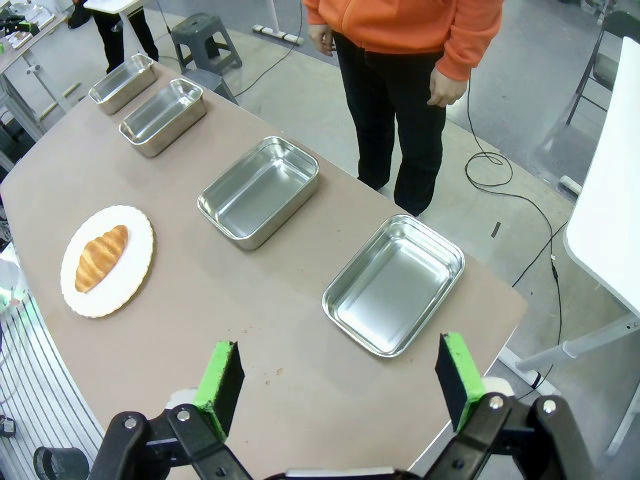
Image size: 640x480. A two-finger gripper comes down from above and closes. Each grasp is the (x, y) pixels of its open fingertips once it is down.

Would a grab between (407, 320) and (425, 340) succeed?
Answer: Yes

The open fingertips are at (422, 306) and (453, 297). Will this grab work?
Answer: No

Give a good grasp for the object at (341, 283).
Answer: [[357, 239], [377, 272]]

